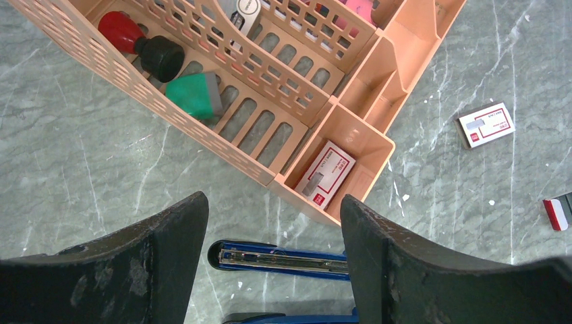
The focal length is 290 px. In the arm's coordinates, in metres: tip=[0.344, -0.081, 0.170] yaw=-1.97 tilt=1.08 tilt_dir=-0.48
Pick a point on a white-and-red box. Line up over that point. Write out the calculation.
White-and-red box: pixel (330, 168)
Where the gripper would land: (256, 208)
Offset right in the picture ≈ 0.075 m
Offset up in the picture ≈ 0.043 m
Picture right, in the arm's axes = (cos(yaw), sin(yaw)) = (cos(-1.97), sin(-1.97)) = (-0.389, -0.921)
Picture up, in the arm's axes = (-sin(yaw), cos(yaw)) = (0.921, -0.389)
Move = offset right × picture right + offset up × picture up = 0.075 × (-0.389, -0.921) + 0.043 × (0.921, -0.389) = (0.010, -0.086) m
Goal = tip + move = (0.344, -0.081) + (0.010, -0.086) = (0.354, -0.167) m
Distance to move = √(0.010² + (-0.086)²) = 0.087 m
Lined up already (within 0.02 m)? 0.087 ≥ 0.02, so no
